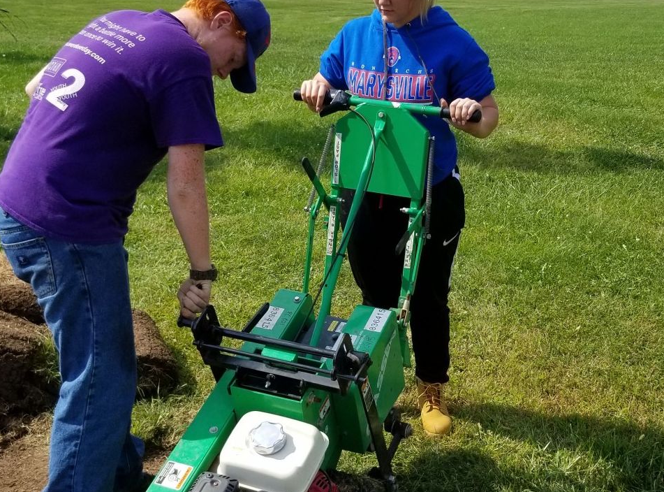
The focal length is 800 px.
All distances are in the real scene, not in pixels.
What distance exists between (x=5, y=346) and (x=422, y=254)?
2124 mm

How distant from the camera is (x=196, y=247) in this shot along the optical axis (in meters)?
2.68

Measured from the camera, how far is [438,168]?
11.4ft

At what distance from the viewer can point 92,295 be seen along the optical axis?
8.80ft

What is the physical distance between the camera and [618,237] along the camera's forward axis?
21.0 feet

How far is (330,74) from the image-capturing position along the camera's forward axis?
11.9 ft

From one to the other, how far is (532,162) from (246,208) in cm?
335

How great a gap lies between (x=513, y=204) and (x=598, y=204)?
30.0 inches

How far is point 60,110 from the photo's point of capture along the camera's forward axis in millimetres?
2541

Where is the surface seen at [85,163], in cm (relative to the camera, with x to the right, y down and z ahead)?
(-78, -26, 255)

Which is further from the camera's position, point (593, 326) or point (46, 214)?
point (593, 326)

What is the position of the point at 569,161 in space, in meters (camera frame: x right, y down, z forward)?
(2.57, -0.92, 8.71)

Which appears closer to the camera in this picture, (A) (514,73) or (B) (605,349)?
(B) (605,349)

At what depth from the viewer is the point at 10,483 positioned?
355 centimetres

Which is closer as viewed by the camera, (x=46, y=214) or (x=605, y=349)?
(x=46, y=214)

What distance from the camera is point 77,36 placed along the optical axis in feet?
9.04

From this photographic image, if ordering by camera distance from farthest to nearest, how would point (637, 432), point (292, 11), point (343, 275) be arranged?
1. point (292, 11)
2. point (343, 275)
3. point (637, 432)

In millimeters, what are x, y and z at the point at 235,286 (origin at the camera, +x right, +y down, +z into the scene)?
(-679, 289, 5608)

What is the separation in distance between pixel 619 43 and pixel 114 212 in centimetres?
2004

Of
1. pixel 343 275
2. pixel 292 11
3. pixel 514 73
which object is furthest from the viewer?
pixel 292 11

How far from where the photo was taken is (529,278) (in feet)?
18.7

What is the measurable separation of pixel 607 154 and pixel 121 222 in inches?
288

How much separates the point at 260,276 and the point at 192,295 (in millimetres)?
2992
